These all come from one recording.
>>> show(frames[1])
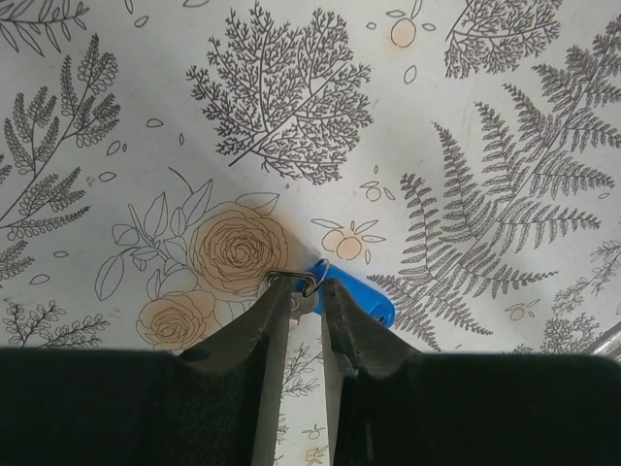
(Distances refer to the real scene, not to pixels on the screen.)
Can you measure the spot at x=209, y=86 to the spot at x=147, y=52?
2.1 cm.
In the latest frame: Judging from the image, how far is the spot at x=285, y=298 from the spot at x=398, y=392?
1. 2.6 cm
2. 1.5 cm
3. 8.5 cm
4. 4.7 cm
3.
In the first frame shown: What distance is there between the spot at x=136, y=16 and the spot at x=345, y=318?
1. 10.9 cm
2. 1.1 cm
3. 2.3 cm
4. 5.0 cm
1.
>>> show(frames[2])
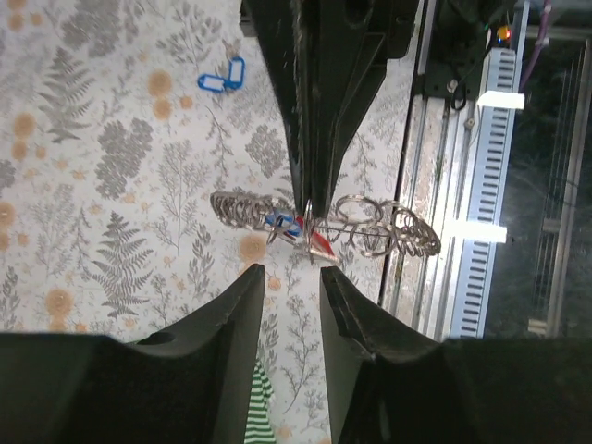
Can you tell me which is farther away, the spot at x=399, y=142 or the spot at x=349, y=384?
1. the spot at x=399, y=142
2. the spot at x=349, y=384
1.
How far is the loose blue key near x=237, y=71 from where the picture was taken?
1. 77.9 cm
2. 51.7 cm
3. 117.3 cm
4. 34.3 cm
2.
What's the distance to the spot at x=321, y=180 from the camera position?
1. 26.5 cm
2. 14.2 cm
2.
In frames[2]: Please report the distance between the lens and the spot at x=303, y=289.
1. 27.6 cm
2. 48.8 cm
2.
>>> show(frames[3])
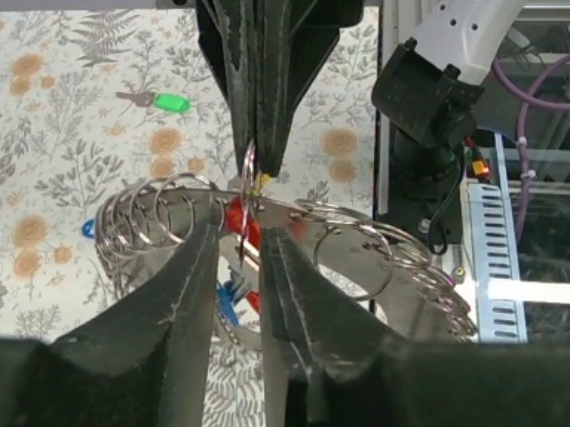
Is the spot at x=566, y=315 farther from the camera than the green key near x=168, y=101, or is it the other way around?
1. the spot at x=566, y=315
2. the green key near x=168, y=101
2.
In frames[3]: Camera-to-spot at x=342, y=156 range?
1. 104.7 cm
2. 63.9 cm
2.
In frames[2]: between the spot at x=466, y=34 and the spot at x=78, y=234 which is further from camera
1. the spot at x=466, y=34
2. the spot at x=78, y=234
2.
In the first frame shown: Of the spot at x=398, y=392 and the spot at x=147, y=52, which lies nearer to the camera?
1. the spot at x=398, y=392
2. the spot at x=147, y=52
1.
